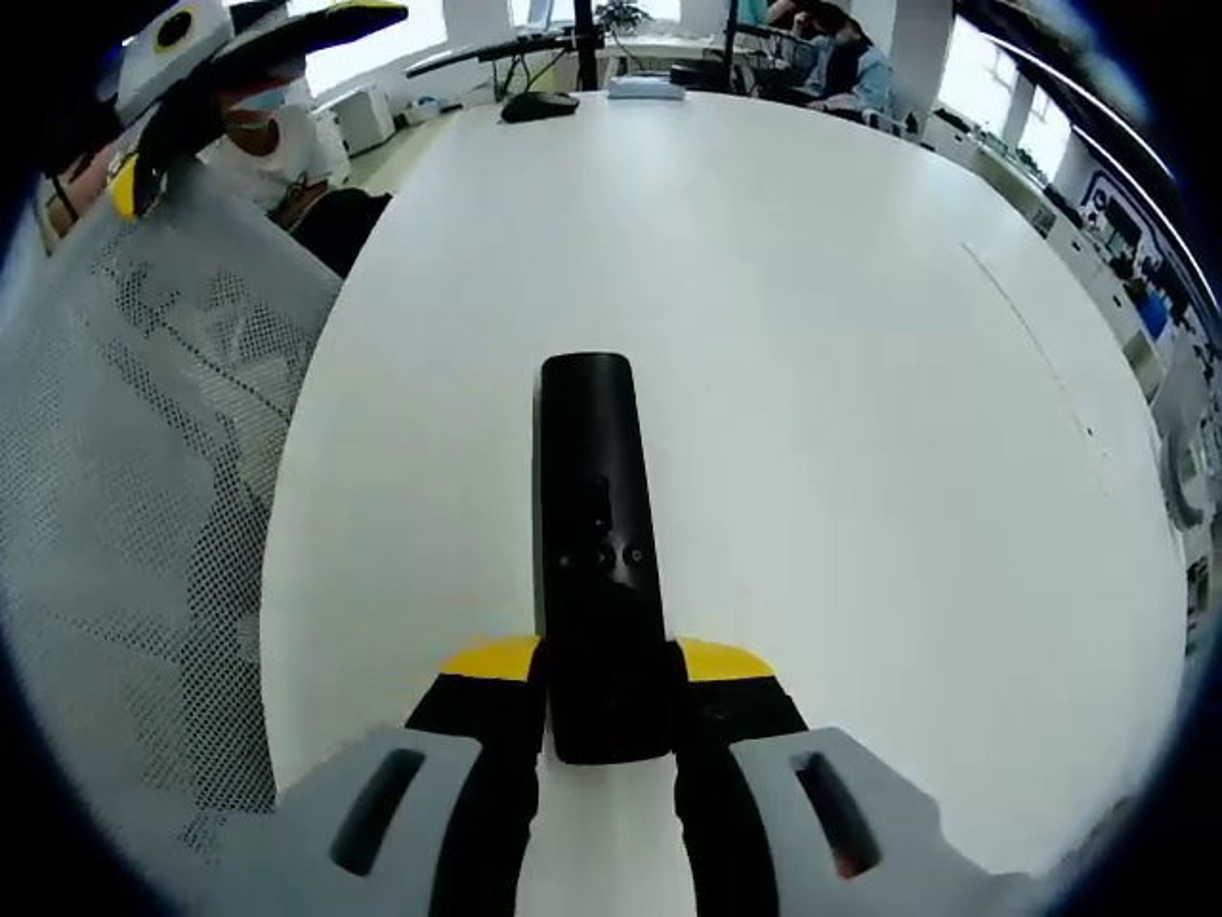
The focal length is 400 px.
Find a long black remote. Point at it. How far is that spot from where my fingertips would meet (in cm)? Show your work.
Where the fingertips would meet: at (640, 623), depth ≈ 12.8 cm
Long black remote: at (604, 629), depth ≈ 11.1 cm
Forward = object depth − fingertip depth = 11.1 − 12.8 = -1.7 cm
Right of the fingertips ≈ -1.2 cm
Down from the fingertips ≈ -0.6 cm
Distance = √(forward² + right² + down²) = √((-1.7)² + (-1.2)² + (-0.6)²) = 2.2 cm
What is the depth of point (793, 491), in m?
0.146
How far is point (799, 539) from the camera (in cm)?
13.8
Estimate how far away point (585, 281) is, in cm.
20.4
